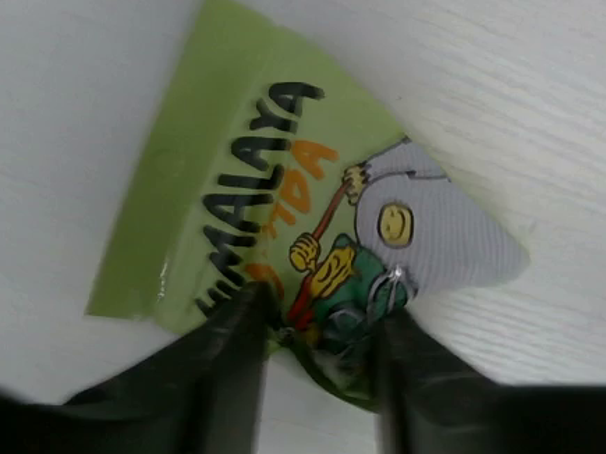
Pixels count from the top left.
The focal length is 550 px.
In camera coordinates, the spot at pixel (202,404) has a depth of 84 mm.
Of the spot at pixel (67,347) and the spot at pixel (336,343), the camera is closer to the spot at pixel (336,343).
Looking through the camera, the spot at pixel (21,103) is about 147 mm away.
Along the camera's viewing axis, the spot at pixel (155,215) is 141 mm out.
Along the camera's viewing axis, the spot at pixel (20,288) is 162 mm out.
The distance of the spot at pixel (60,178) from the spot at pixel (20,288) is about 36 mm.
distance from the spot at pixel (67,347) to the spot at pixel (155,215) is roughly 56 mm
